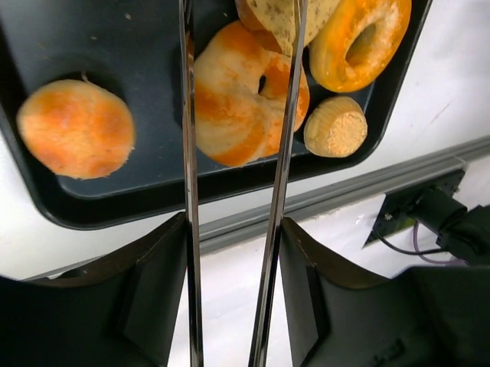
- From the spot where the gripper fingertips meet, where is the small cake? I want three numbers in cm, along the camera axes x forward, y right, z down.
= (13.0, 9.0, -7.2)
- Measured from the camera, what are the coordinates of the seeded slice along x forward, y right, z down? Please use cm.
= (20.6, 5.0, -12.0)
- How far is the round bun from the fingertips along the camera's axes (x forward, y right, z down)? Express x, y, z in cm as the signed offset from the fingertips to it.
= (2.8, -9.4, -5.1)
